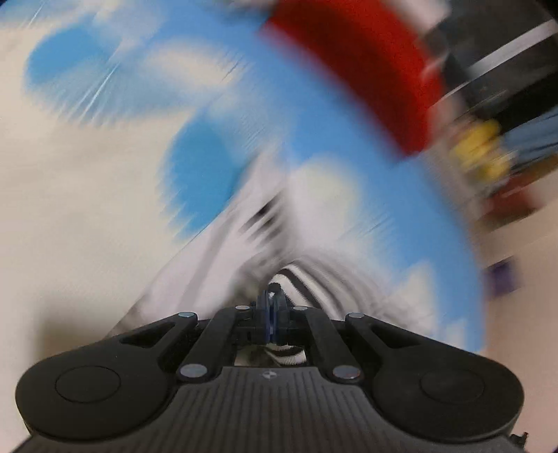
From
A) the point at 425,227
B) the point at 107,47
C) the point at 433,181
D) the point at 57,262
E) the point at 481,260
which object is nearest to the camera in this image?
the point at 57,262

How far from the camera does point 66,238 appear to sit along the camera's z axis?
158 millimetres

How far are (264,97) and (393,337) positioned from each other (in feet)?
1.31

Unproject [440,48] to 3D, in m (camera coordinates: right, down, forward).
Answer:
(0.492, -0.540, 0.494)

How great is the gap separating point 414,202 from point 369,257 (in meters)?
0.34

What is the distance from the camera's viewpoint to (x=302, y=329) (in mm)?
96

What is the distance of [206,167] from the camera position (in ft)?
0.87

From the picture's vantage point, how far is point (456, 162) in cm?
103.2

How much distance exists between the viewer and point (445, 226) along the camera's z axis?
2.511 ft

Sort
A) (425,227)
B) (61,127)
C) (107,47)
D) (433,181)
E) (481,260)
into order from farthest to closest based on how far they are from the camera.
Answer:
(481,260)
(433,181)
(425,227)
(107,47)
(61,127)

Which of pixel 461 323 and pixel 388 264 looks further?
pixel 461 323

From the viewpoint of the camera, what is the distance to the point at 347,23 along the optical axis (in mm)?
424

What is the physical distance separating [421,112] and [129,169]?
64.1cm

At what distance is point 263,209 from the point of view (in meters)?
0.29

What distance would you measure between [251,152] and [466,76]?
2.544 feet

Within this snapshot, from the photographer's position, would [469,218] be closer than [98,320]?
No

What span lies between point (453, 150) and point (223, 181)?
1239 millimetres

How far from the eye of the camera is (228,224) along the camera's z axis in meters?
0.25

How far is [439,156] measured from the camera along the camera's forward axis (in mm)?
1049

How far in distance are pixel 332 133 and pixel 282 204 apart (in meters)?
0.25

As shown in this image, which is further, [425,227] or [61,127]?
[425,227]

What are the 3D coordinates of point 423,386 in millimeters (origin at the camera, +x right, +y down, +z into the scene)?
(37, 38, 47)

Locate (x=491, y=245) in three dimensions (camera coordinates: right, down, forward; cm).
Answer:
(134.1, 8.5, 117.1)
